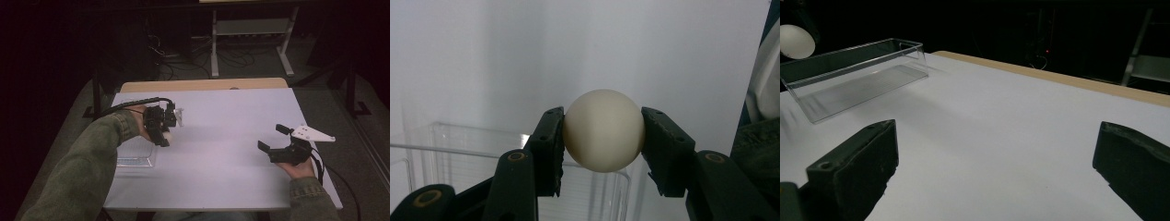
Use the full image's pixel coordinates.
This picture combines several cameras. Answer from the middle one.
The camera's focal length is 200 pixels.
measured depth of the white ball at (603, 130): 7.5 centimeters
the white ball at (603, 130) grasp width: 3.3 centimeters
